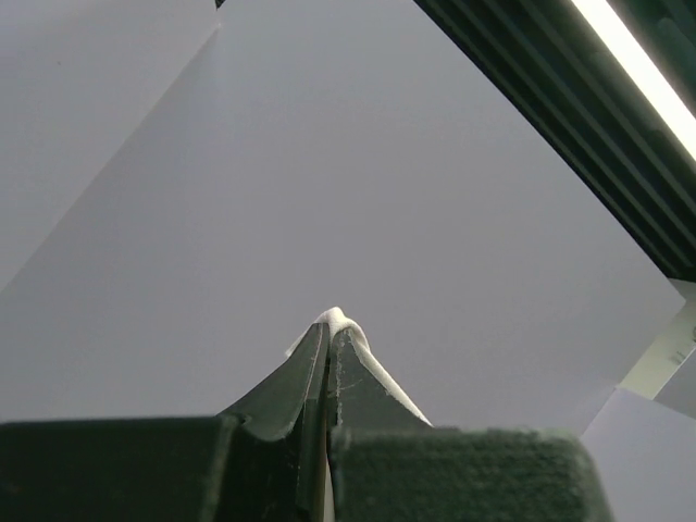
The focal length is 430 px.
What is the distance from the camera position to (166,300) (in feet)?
2.017

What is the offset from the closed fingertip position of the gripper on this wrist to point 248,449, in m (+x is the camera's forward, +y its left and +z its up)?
(-0.106, 0.003, 0.006)

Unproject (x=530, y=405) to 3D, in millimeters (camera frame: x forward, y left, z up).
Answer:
(843, -351, -282)

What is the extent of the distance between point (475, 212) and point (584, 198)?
0.231 metres

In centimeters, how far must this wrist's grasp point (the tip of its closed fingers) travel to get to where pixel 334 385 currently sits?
5.5

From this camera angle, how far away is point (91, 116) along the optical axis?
501 millimetres

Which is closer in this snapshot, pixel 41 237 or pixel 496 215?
pixel 41 237

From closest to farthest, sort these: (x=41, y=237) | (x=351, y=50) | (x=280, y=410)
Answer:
(x=280, y=410) < (x=41, y=237) < (x=351, y=50)

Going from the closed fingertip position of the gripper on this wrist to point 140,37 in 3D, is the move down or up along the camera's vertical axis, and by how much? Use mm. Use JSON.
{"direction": "up", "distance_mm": 290}

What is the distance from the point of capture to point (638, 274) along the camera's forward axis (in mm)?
857

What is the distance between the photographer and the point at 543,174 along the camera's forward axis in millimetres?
748

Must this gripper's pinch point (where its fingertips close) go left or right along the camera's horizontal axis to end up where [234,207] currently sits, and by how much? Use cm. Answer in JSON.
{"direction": "left", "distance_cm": 16.7}

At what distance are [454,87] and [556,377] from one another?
0.595 m

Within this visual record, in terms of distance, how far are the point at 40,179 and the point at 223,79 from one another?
0.849 ft

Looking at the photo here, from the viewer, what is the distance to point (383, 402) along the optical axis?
0.082 m

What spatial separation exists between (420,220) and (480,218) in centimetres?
11.2

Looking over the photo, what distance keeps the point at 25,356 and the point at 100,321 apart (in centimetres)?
10.6

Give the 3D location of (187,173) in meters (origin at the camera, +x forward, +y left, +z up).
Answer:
(0.588, 0.233, 0.127)

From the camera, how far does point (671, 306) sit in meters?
0.900

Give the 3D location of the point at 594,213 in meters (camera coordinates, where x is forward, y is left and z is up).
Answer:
(0.796, -0.453, 0.096)

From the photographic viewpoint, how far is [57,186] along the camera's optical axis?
0.523m

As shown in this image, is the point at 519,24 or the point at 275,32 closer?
the point at 275,32

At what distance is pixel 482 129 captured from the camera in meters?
0.698

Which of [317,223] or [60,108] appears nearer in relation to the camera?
[60,108]

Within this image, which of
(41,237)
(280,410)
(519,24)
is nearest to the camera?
(280,410)

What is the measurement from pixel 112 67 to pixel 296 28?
24.6cm

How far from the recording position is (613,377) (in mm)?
896
